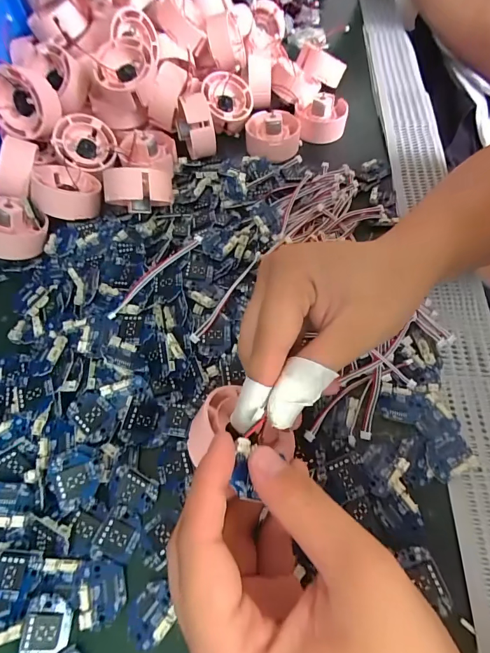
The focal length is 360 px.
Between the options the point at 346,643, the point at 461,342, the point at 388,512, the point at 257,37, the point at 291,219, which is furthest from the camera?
the point at 257,37

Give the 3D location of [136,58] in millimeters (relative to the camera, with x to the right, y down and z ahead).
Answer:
(-96, -238, 321)

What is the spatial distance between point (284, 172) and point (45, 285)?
226 mm

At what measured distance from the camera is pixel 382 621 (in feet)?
0.34

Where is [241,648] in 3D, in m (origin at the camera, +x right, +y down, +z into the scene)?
(-0.001, 0.091, 0.103)

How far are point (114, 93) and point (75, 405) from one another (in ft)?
0.89

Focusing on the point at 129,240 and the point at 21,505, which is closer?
the point at 21,505

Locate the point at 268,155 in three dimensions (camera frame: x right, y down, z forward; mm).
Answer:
(24, -170, 360)

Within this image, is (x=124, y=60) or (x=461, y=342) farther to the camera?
(x=124, y=60)

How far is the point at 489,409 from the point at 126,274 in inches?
10.11

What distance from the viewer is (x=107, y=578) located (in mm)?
190

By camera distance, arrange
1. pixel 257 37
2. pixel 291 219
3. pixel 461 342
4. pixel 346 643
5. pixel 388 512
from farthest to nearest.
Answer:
pixel 257 37 > pixel 291 219 > pixel 461 342 > pixel 388 512 > pixel 346 643

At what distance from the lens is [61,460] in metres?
0.20

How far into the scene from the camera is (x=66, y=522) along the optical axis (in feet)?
0.65

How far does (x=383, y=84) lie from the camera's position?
0.41 meters

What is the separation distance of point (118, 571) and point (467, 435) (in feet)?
0.70

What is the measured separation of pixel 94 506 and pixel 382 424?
18.0cm

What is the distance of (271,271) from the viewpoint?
0.17 metres

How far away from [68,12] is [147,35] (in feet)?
0.24

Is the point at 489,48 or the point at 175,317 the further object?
the point at 489,48

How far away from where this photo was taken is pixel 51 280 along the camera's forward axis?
0.29 m

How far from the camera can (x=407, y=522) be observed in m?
0.20

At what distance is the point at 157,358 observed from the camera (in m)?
0.23
